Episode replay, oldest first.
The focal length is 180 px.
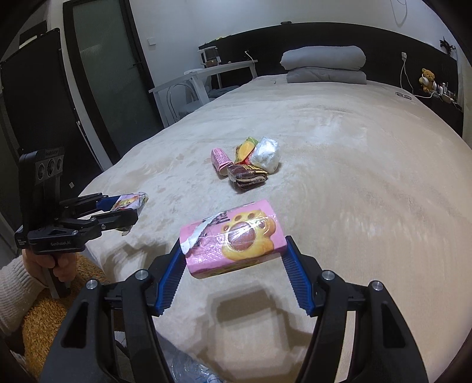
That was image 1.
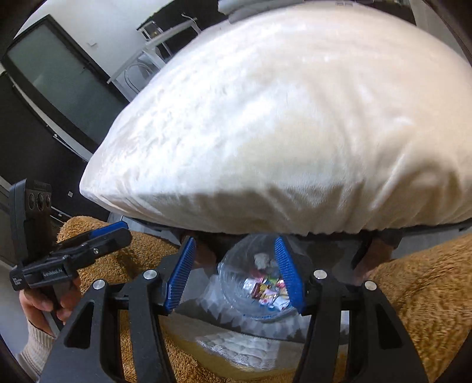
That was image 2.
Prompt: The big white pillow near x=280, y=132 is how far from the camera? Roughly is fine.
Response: 7 inches

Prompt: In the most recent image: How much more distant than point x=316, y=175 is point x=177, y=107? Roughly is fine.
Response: 7 inches

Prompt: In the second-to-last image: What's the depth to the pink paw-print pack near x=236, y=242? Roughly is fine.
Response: 4 inches

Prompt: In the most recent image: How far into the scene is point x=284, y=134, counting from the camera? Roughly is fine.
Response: 7 inches

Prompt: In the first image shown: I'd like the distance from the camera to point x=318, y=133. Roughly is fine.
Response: 15 inches

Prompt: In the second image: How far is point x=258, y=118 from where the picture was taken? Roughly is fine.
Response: 8 inches

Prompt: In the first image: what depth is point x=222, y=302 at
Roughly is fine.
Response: 7 inches

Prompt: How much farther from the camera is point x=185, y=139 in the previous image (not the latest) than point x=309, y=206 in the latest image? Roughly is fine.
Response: 13 inches

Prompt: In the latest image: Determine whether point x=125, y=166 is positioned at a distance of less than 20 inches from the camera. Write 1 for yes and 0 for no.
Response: 1

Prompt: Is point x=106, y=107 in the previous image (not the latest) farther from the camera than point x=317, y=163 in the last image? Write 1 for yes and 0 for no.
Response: 1

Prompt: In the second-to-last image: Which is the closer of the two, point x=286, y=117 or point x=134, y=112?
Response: point x=286, y=117

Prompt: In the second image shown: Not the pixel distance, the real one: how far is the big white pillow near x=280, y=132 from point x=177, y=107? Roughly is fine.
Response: 10 inches

